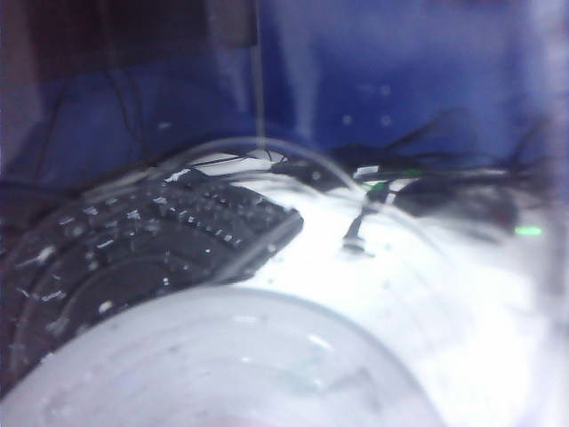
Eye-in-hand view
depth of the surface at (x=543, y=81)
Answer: It's roughly 0.430 m from the lens.
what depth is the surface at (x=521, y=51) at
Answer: About 0.430 m from the camera.
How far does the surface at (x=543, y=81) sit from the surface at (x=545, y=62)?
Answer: It's about 0.019 m.
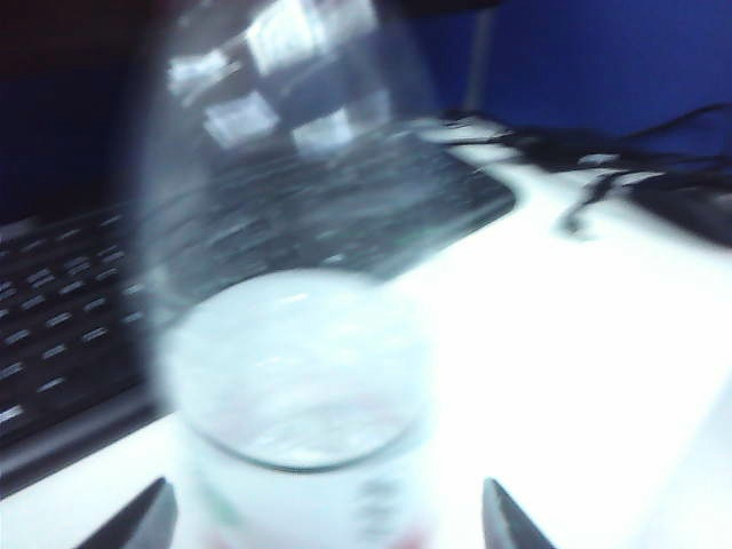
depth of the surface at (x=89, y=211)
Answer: It's roughly 0.392 m from the lens.
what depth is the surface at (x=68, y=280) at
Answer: About 0.293 m from the camera.
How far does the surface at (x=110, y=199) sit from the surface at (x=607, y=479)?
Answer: It's about 0.384 m.
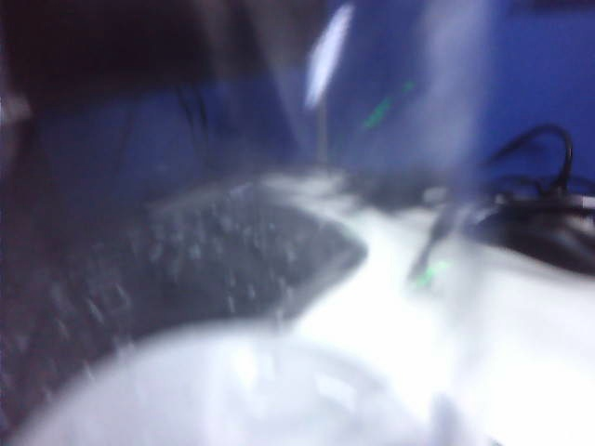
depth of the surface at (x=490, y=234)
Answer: It's roughly 0.348 m from the lens.
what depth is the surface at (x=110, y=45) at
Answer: About 0.260 m from the camera.
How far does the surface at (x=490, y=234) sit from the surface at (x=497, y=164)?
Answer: It's about 0.208 m.
